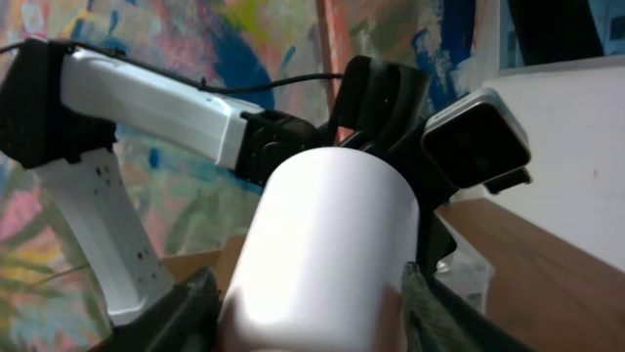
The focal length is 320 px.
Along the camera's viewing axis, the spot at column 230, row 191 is 96 centimeters out.
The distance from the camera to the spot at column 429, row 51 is 87 centimeters.
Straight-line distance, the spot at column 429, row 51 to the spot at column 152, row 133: 81 centimeters.
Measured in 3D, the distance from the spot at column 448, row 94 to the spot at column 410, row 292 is 93 centimeters.
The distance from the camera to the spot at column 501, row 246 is 70 centimeters.
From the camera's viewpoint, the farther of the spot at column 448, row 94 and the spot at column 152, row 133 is the spot at column 448, row 94.
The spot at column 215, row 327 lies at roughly 9 centimeters from the camera.
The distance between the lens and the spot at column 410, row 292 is 9 centimeters.
